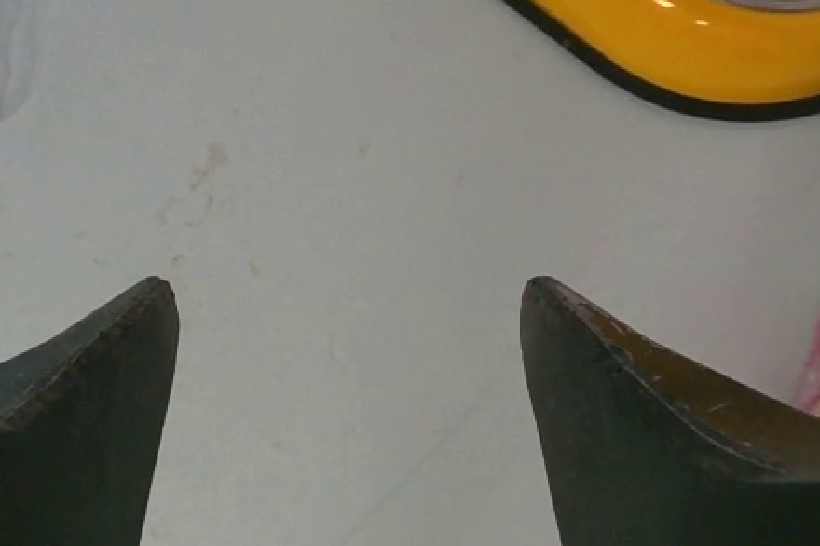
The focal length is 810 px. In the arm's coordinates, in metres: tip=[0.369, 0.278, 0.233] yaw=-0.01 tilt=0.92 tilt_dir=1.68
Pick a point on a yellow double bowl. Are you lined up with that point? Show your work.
Yellow double bowl: at (727, 60)
Spot straight below the gripper: (425, 245)
Offset right in the image ≈ 0.126 m
Offset up in the image ≈ 0.076 m
Image right, in the arm's axes = (cos(yaw), sin(yaw)) = (cos(-0.01), sin(-0.01)) = (1.000, -0.010)
Image up, in the arm's axes = (-sin(yaw), cos(yaw)) = (0.010, 1.000)
Move = offset right × image right + offset up × image up = 0.126 × (1.000, -0.010) + 0.076 × (0.010, 1.000) = (0.127, 0.075) m
Goal = tip + move = (0.369, 0.278) + (0.127, 0.075) = (0.496, 0.353) m
Distance to move = √(0.127² + 0.075²) = 0.147 m
Lined up (within 0.02 m)? 0.147 ≥ 0.02, so no
